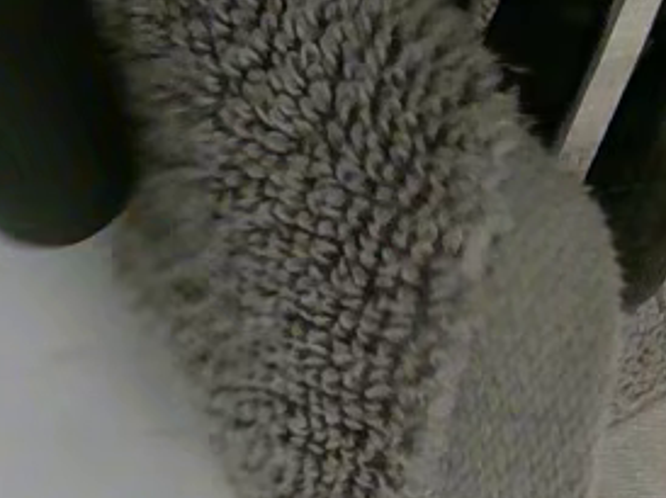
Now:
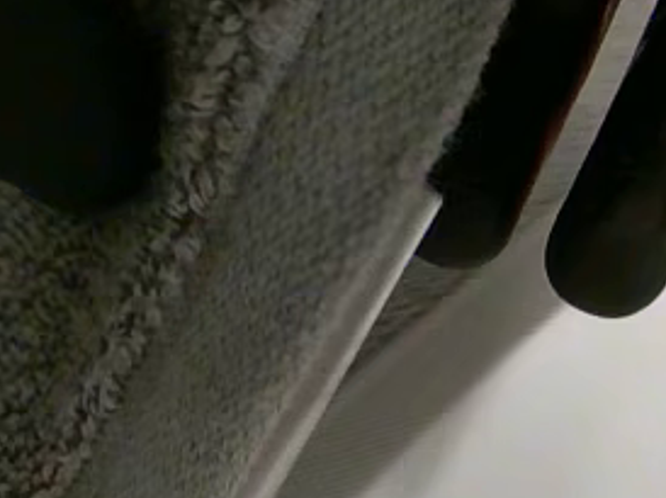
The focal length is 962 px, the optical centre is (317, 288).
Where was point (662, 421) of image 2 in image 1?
out of view
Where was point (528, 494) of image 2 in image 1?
out of view
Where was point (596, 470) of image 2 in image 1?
out of view
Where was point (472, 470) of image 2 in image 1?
out of view
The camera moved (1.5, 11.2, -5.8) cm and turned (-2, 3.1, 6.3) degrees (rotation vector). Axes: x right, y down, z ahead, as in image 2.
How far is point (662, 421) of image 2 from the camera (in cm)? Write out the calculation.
Same point in image 1: out of view, so can't triangulate
Depth by eye ≈ 21.4 cm
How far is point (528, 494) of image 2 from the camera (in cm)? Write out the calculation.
Same point in image 1: out of view, so can't triangulate
Depth by eye ≈ 19.2 cm
